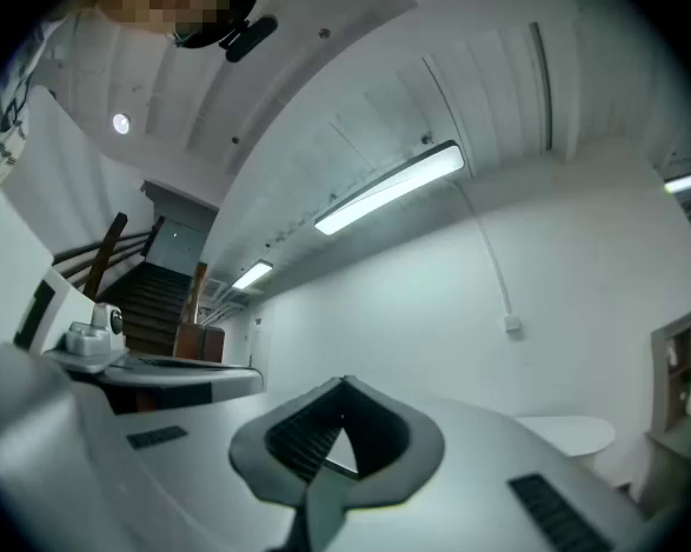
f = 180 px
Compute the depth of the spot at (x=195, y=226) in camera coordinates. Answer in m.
about 4.593 m

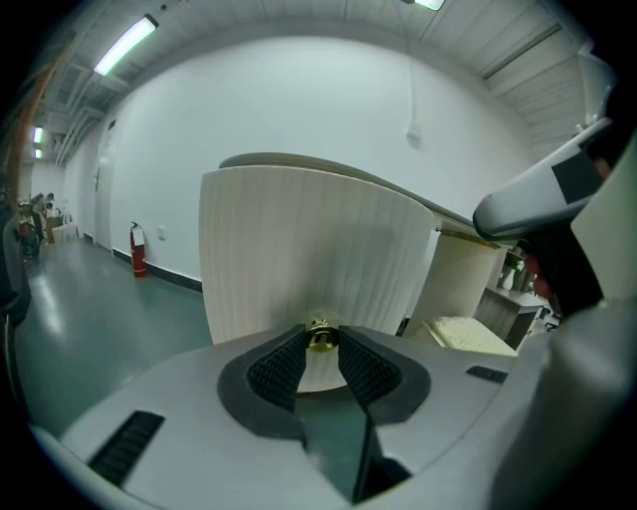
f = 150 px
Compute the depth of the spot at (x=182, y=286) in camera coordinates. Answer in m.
about 0.954 m

